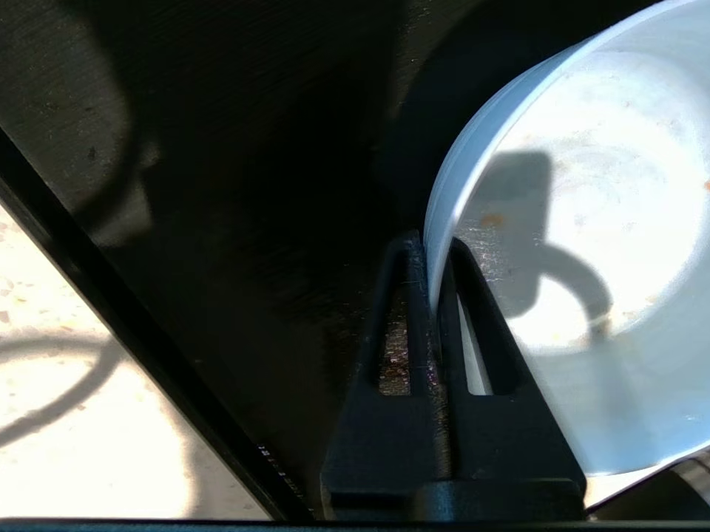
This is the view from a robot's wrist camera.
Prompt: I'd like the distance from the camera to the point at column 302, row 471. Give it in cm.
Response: 18.4 cm

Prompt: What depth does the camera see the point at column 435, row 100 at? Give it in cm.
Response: 14.0 cm

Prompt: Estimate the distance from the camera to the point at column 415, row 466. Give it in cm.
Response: 7.2 cm

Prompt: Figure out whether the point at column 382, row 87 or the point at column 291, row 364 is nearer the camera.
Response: The point at column 382, row 87

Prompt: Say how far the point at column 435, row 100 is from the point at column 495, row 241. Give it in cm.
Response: 4.9 cm

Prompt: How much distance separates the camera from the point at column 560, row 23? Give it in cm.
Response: 13.6 cm

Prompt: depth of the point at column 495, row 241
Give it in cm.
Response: 15.7 cm

